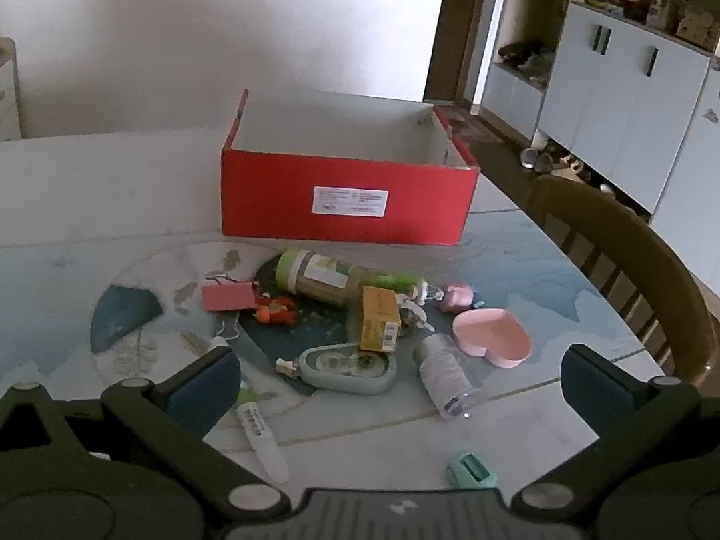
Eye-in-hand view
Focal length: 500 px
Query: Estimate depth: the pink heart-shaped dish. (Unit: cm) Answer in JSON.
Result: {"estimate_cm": 45}
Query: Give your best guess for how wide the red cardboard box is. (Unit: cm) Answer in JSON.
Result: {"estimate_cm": 27}
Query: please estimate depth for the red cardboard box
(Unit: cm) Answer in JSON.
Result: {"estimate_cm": 49}
